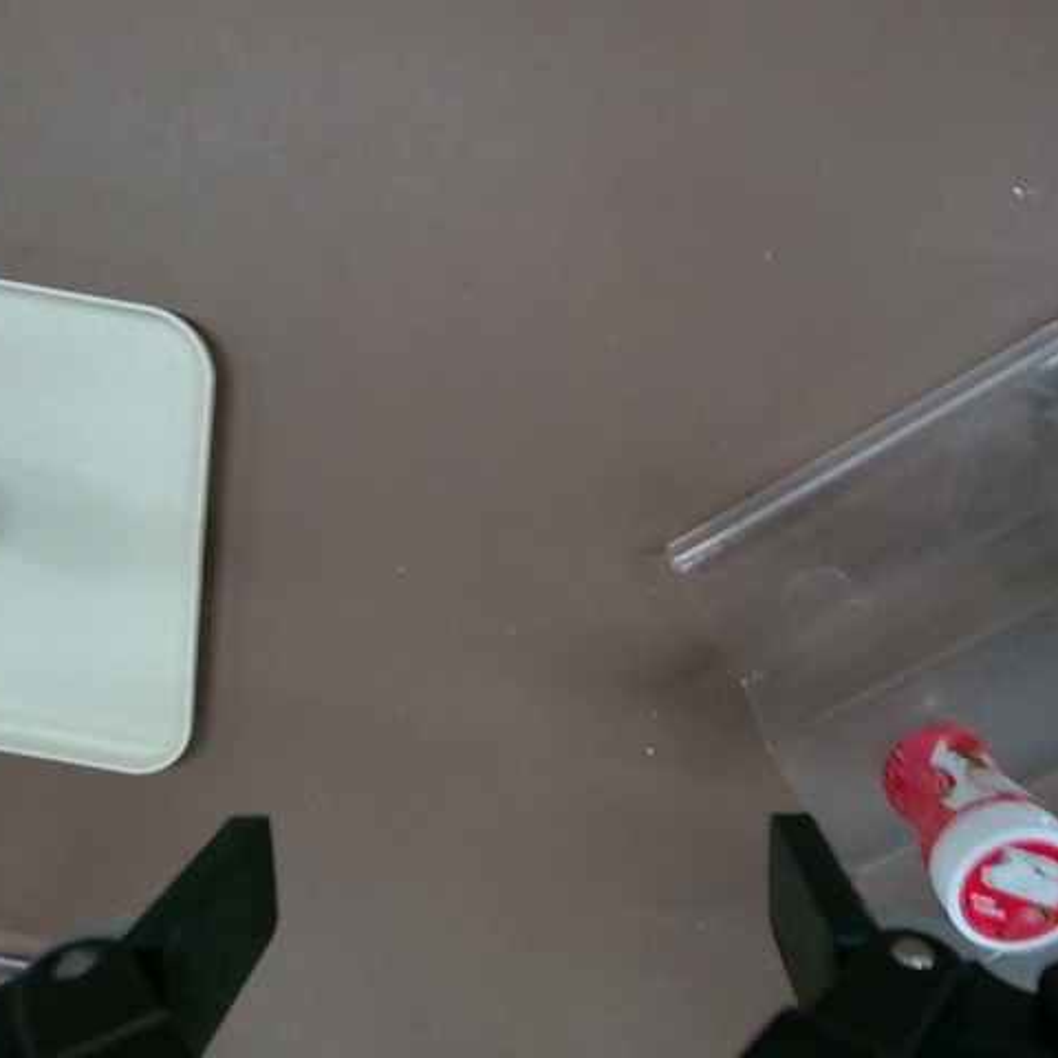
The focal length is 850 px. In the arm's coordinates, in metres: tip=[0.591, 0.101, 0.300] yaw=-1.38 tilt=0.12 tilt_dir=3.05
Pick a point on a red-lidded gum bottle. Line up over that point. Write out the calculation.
Red-lidded gum bottle: pixel (986, 838)
Going straight down, the gripper lands at: (580, 494)
Offset right in the picture ≈ 0.151 m
Offset up in the picture ≈ -0.096 m
Picture right, in the arm's axes = (cos(yaw), sin(yaw)) = (cos(-1.38), sin(-1.38)) = (0.190, -0.982)
Picture up, in the arm's axes = (-sin(yaw), cos(yaw)) = (0.982, 0.190)
Move = offset right × picture right + offset up × picture up = 0.151 × (0.190, -0.982) + (-0.096) × (0.982, 0.190) = (-0.066, -0.167) m
Goal = tip + move = (0.591, 0.101) + (-0.066, -0.167) = (0.525, -0.066) m
Length of the move = √((-0.066)² + (-0.167)²) = 0.180 m
Lined up already (within 0.02 m)? 0.180 ≥ 0.02, so no
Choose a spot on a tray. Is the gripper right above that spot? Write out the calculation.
Tray: pixel (65, 574)
Going straight down, the gripper lands at: (580, 494)
Offset right in the picture ≈ -0.288 m
Offset up in the picture ≈ -0.039 m
Picture right, in the arm's axes = (cos(yaw), sin(yaw)) = (cos(-1.38), sin(-1.38)) = (0.190, -0.982)
Picture up, in the arm's axes = (-sin(yaw), cos(yaw)) = (0.982, 0.190)
Move = offset right × picture right + offset up × picture up = -0.288 × (0.190, -0.982) + (-0.039) × (0.982, 0.190) = (-0.093, 0.275) m
Goal = tip + move = (0.591, 0.101) + (-0.093, 0.275) = (0.498, 0.376) m
Length of the move = √((-0.093)² + 0.275²) = 0.290 m
Lined up (within 0.02 m)? 0.290 ≥ 0.02, so no
